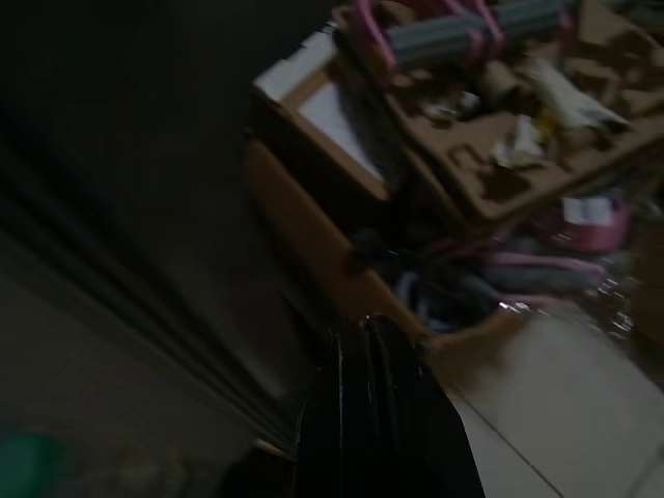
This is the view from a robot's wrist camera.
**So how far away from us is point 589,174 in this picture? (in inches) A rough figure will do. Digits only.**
13

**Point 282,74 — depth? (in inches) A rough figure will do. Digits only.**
15

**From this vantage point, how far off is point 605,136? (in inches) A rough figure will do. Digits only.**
14

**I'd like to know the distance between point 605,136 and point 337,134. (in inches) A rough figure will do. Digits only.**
9

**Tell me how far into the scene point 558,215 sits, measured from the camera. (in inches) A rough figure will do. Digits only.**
13

